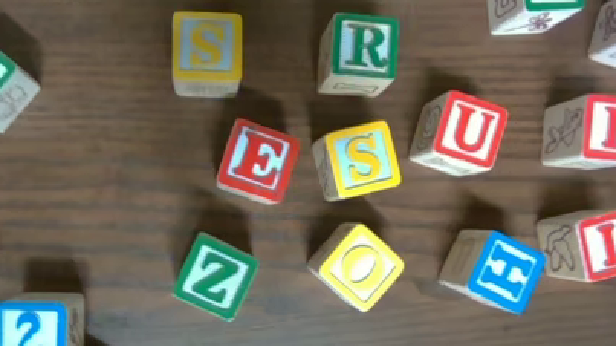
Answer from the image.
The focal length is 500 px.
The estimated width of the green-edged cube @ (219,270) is 2.9 centimetres.
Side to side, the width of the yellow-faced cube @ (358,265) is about 3.4 centimetres.
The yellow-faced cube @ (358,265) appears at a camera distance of 22.3 centimetres.
